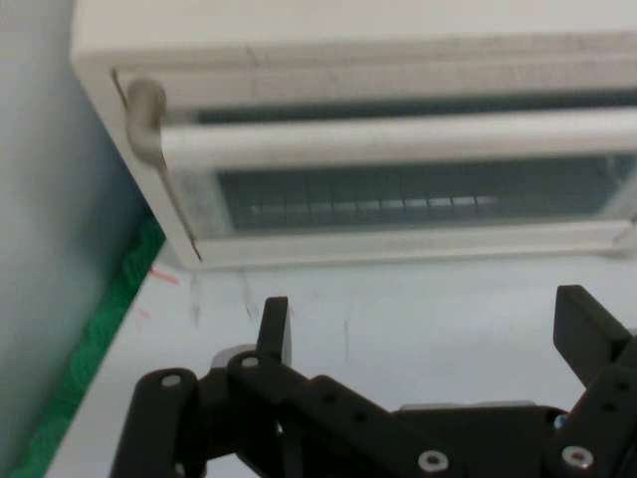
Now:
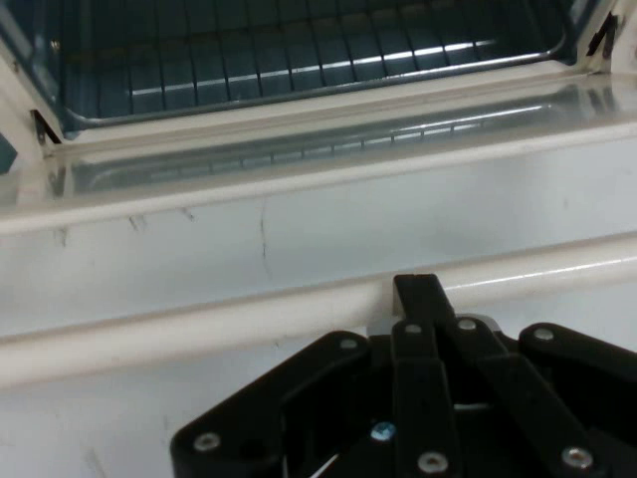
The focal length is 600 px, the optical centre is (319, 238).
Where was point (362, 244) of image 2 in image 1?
[426, 358]
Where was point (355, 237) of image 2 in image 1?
[421, 352]
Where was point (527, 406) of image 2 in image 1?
on the gripper
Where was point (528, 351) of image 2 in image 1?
on the gripper
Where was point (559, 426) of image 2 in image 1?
on the gripper
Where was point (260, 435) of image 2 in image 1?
on the gripper
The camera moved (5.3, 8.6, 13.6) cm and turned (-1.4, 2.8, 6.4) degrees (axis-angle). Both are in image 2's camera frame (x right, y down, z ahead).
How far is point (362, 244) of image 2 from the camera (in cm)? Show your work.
In image 1: (426, 358)
Lens distortion: small
With the camera's turn undone = (426, 358) rotated by (1.4, -2.8, -6.4) degrees = (407, 331)
Parallax in y = 331 − 244 = 87 px
Pixels from centre = 331 − 238 = 93 px
Depth = (focal length × move down − pixels from centre × move ahead) / parallax = (600 × 8.6 − 93 × 13.6) / 87 = (5160 − 1264.8) / 87 = 3895.2 / 87 = 44.8 cm
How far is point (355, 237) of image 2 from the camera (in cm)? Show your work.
In image 1: (421, 352)
Lens distortion: small
With the camera's turn undone = (421, 352) rotated by (1.4, -2.8, -6.4) degrees = (402, 326)
Parallax in y = 326 − 237 = 89 px
Pixels from centre = 326 − 238 = 88 px
Depth = (focal length × move down − pixels from centre × move ahead) / parallax = (600 × 8.6 − 88 × 13.6) / 89 = (5160 − 1196.8) / 89 = 3963.2 / 89 = 44.5 cm
